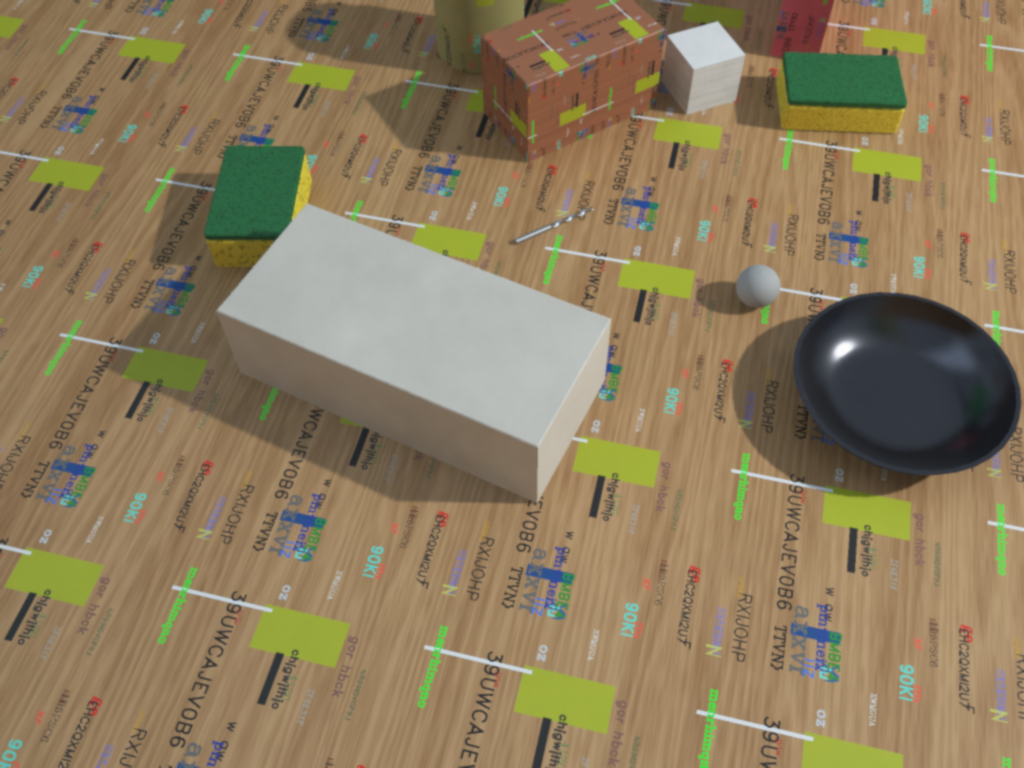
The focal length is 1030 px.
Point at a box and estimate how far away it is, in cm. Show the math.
Location: (419, 348)
Edges: (251, 269), (584, 415)
Apparent span = √((584 − 251)² + (415 − 269)²) = 364 px
True span ≈ 23.2 cm
Distance = focal length × true span ÷ apparent span = 1030 × 23.2 ÷ 364 = 65.6 cm
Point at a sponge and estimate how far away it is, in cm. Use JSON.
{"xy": [255, 201], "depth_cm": 73.3}
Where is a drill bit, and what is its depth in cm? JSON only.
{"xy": [549, 226], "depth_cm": 75.9}
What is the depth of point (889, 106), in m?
0.793
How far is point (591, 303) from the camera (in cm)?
72.3
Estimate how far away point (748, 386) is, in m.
0.681
